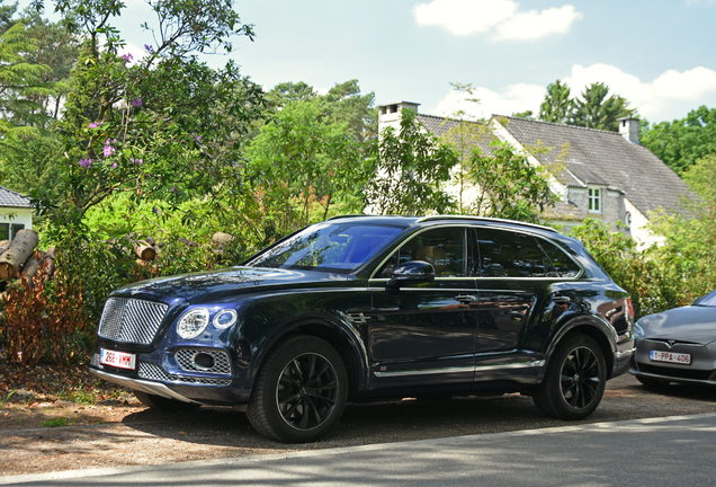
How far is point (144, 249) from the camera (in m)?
9.89
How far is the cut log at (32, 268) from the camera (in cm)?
946.1
